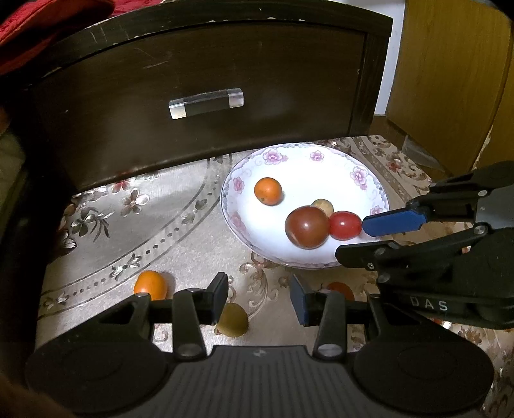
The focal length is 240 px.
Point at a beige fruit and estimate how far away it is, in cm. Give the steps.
Pixel: (322, 206)
Edge pixels: (315, 200), (333, 212)
Apparent span = sqrt((333 - 315)**2 + (212 - 200)**2) = 22 px
True span ~ 2.2 cm
Distance from the camera = focal length * true span / apparent span = 240 * 2.2 / 22 = 24.0 cm
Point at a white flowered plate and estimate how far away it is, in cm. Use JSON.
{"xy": [321, 154], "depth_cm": 29.7}
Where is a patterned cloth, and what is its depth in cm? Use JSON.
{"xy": [128, 225], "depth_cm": 26.2}
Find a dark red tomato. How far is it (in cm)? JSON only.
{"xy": [307, 227], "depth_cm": 20.8}
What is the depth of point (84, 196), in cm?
28.6
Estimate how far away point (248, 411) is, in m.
0.038
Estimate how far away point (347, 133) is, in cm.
36.3
